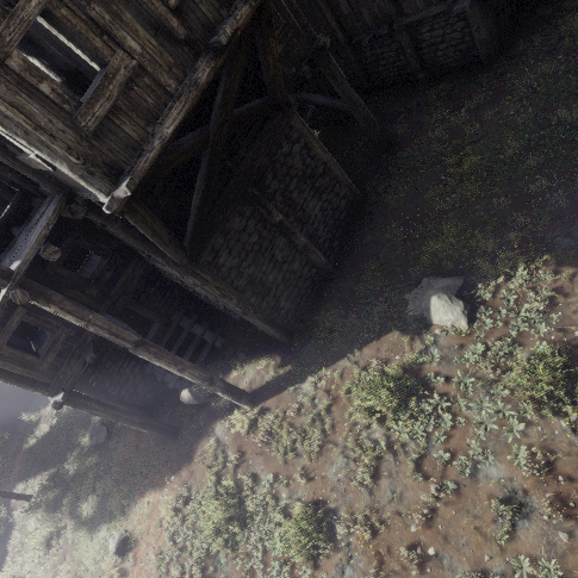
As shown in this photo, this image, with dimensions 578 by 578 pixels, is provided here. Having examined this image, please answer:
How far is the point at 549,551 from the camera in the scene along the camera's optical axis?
5975mm

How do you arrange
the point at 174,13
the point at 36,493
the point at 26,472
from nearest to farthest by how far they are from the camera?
the point at 174,13, the point at 36,493, the point at 26,472

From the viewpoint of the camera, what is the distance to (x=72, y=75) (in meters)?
8.99

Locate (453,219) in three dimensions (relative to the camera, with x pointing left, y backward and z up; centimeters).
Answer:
(-434, -1039, 181)

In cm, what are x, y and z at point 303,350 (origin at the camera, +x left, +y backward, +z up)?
(-41, -1150, -189)

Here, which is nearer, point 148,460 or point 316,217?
point 316,217

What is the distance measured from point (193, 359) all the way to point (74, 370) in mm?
4759

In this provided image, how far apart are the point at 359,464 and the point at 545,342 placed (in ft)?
15.1

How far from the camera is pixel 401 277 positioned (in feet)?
34.1

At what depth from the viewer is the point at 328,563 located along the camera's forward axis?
7.97 metres

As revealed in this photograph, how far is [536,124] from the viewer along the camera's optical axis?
415 inches

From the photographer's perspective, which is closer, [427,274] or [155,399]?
[427,274]

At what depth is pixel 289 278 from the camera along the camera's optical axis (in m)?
11.4

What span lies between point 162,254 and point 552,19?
1342 cm

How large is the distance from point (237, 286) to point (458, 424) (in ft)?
20.2

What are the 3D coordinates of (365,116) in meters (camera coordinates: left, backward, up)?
(-2.39, -12.47, 5.46)

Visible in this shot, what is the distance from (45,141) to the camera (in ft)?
17.2

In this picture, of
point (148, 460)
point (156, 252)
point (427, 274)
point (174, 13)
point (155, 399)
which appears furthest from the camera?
point (155, 399)

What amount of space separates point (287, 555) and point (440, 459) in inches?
168

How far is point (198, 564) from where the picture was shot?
9.93m

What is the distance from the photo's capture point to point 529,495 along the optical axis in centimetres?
646

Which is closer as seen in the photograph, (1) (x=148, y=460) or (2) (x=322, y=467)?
(2) (x=322, y=467)

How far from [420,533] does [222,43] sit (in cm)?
932
